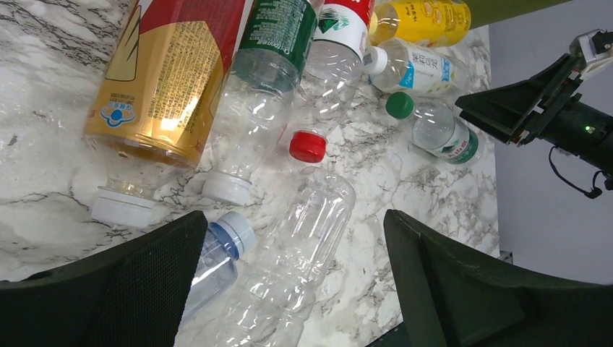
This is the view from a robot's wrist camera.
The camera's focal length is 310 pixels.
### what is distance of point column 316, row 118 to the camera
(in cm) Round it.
33 cm.

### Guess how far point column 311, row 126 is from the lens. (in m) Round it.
0.33 m.

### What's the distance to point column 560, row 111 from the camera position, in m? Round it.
0.37 m.

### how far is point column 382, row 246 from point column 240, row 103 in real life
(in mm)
282 mm.

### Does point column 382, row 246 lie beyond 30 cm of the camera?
Yes.

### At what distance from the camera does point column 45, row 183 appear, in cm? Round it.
18 cm.

